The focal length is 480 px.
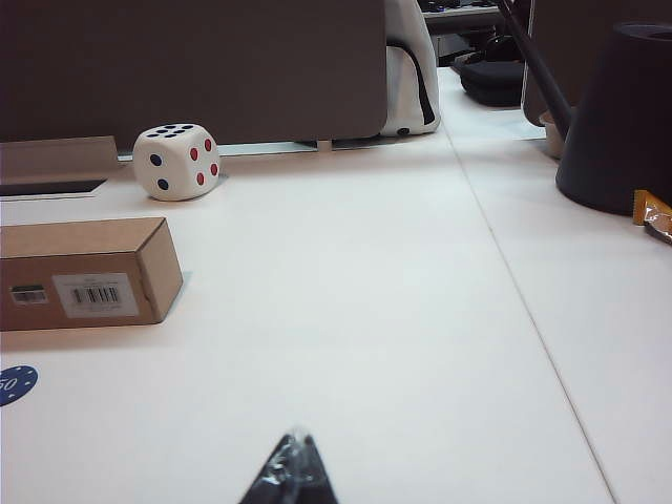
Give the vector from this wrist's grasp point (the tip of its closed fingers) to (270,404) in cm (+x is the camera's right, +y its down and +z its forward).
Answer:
(-3.7, 6.1, 20.9)

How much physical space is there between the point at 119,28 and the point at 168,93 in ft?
0.343

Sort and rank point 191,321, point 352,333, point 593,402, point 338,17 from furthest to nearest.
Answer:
1. point 338,17
2. point 191,321
3. point 352,333
4. point 593,402

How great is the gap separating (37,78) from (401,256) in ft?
2.106

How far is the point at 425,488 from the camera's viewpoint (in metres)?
0.248

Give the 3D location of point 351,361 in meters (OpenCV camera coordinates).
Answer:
(0.006, 0.078, 0.334)

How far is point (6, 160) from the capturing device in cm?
75.2

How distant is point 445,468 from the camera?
0.257 meters

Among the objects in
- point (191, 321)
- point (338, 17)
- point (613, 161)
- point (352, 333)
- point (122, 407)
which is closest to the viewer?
point (122, 407)

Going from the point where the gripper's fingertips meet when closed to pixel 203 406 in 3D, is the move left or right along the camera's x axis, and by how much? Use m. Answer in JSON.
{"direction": "left", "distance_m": 0.080}

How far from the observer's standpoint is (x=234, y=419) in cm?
29.6

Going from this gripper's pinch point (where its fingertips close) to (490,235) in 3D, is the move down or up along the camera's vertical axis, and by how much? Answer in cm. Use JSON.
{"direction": "up", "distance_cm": 5.2}

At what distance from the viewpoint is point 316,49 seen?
2.227 ft

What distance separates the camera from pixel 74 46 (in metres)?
0.696

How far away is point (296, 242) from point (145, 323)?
171 mm

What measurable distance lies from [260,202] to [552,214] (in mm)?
339

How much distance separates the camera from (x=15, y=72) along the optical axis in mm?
721

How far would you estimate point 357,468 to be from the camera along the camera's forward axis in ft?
0.854

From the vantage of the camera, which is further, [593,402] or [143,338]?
[143,338]

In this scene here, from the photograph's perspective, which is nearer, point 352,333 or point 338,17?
point 352,333

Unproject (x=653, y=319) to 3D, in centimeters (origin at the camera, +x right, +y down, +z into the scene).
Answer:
(22.7, 5.0, 35.0)

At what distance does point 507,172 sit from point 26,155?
720 millimetres

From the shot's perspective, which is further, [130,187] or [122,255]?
[130,187]

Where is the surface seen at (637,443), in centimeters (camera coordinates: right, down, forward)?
(16.1, 10.5, 26.1)

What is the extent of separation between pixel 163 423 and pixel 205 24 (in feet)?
1.867

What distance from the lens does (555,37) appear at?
63.9 cm

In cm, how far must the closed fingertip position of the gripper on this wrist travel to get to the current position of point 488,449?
20.4
